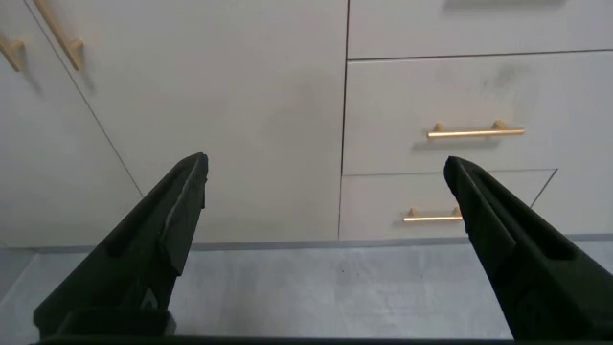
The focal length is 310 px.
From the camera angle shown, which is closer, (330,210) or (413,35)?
(413,35)

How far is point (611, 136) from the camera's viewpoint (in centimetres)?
47.0

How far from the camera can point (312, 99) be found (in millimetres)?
412

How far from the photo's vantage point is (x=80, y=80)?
39.4 cm

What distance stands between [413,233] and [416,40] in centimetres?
39.3

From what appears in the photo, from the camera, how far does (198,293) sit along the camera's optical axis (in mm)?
664

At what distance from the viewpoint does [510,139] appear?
18.37 inches

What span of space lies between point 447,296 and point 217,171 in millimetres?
519

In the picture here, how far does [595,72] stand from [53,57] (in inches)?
26.46

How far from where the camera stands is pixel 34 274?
0.711 meters

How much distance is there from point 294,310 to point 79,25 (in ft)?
1.891

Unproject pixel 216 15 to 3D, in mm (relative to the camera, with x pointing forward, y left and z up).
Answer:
(340, 95, 169)

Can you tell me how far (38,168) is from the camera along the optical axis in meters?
0.500

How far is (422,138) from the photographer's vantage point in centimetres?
45.9

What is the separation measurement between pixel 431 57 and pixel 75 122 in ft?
1.587

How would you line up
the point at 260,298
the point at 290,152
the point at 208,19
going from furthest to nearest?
the point at 260,298 → the point at 290,152 → the point at 208,19

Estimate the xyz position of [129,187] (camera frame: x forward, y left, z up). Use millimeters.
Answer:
(533, 297, -28)

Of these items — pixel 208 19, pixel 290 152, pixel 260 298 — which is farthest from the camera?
pixel 260 298

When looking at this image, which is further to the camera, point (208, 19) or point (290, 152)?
point (290, 152)

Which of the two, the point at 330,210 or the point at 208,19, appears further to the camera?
the point at 330,210

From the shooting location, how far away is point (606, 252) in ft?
2.213

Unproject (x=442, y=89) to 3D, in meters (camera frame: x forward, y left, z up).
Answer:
(0.405, -0.179, 0.105)

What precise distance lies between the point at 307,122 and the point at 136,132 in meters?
0.247
